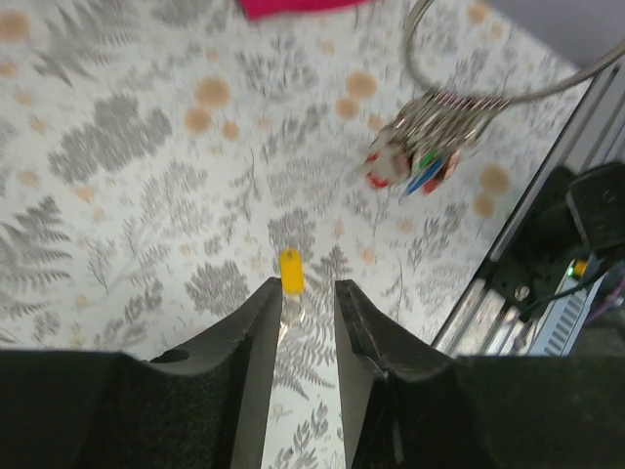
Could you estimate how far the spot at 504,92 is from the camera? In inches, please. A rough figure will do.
approx. 20 in
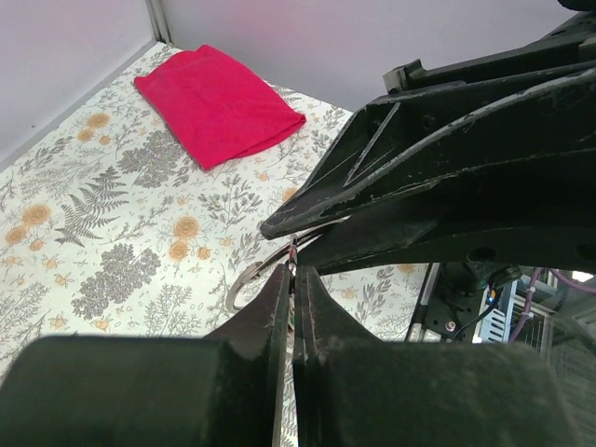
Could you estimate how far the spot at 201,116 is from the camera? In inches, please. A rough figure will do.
approx. 26 in
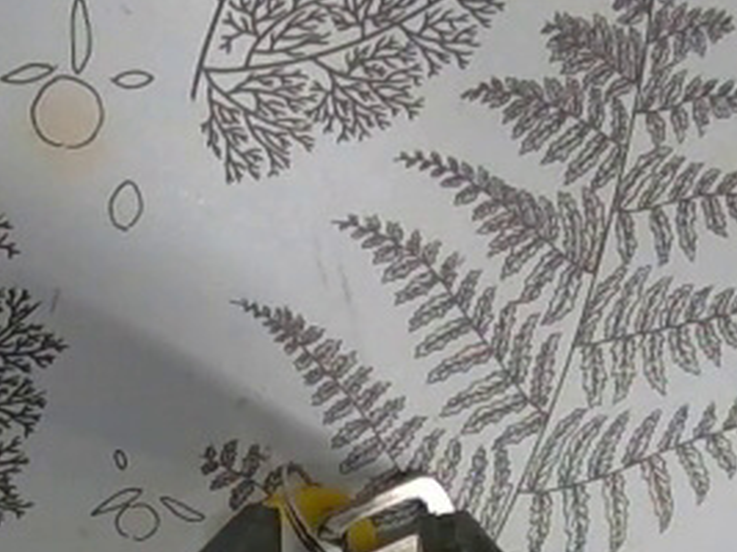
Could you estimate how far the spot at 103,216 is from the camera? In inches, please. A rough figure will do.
approx. 6 in
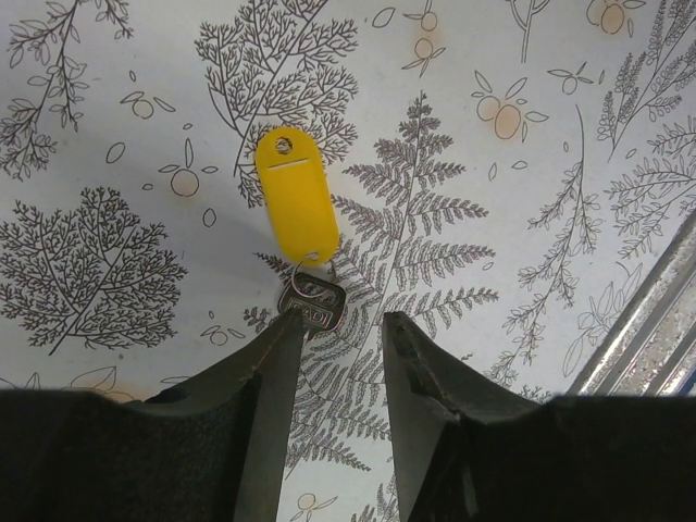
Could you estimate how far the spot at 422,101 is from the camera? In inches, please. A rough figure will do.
approx. 6 in
